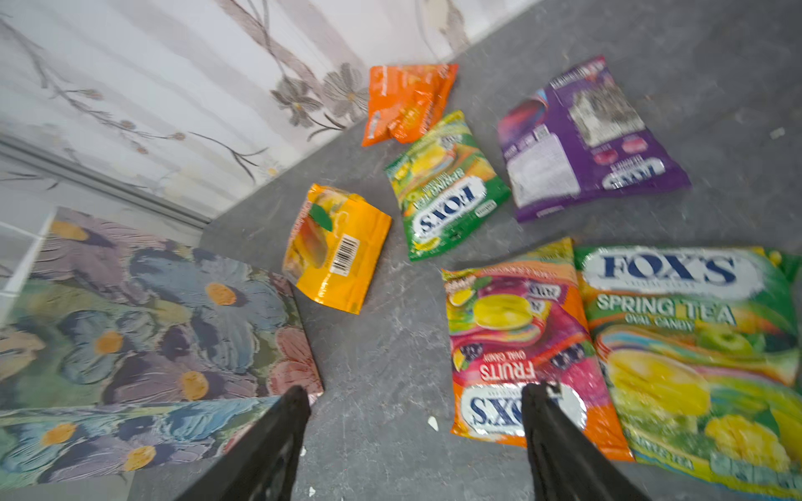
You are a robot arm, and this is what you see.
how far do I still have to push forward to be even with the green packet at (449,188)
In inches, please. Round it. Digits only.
10
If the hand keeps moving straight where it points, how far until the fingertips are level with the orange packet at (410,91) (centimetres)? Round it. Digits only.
41
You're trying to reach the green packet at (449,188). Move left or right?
right
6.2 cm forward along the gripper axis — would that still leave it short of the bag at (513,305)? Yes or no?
yes
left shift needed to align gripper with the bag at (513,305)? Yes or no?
no
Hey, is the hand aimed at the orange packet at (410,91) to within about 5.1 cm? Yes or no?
no
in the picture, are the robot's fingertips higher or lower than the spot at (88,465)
higher
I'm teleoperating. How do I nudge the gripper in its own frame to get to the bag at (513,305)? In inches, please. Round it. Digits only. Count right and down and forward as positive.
4, 3, 5
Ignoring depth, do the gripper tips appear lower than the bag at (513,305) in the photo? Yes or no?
yes
